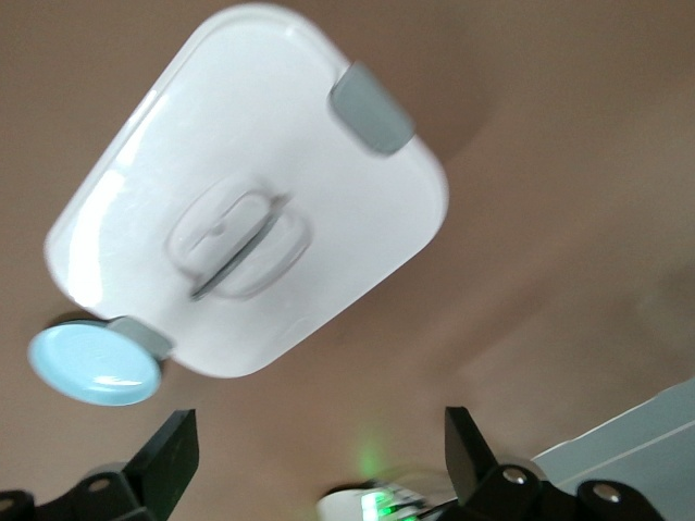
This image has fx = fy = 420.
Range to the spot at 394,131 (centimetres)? I'd say 30.6 centimetres.
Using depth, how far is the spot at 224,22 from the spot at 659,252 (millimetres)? Roughly 594 millimetres.
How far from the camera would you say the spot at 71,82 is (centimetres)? Around 43.2 centimetres.
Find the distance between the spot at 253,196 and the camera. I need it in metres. 0.343 metres from the camera.
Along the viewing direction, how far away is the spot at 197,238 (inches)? Its depth is about 14.4 inches.
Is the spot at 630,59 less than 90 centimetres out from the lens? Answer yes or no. yes
